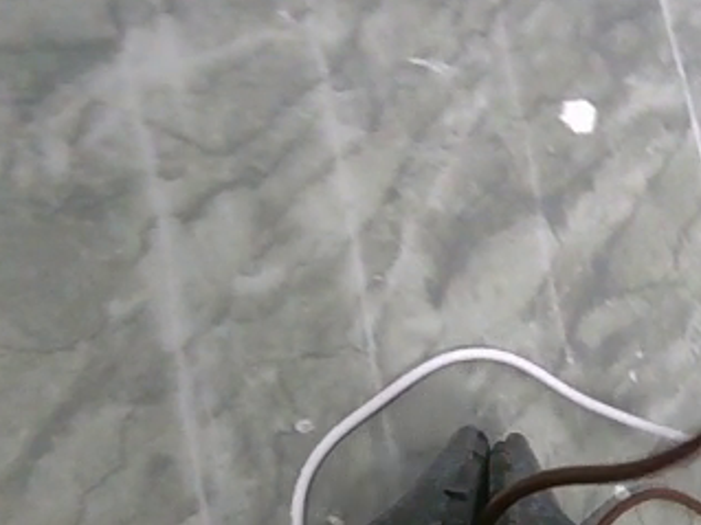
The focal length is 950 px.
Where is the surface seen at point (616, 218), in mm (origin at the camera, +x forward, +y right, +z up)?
(170, 49, 8)

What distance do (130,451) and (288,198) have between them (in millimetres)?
43

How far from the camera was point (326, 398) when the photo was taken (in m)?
0.144

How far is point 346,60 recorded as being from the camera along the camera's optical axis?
6.19 inches

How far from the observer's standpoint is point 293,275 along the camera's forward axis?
14.7 centimetres

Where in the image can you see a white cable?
(477,354)

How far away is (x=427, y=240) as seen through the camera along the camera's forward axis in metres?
0.156

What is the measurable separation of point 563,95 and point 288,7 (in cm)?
5.1

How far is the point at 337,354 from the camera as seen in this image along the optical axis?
0.146m

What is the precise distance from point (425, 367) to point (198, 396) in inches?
1.38

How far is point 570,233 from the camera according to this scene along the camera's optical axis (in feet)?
0.543

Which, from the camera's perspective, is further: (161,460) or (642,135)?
(642,135)

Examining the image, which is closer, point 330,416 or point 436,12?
point 330,416

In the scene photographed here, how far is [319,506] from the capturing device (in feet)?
0.461

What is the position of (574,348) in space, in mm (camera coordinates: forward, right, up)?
(161, 39, -15)

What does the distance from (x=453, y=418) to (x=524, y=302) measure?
24 millimetres

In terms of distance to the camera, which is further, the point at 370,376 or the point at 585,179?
the point at 585,179

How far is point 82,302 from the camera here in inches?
5.36
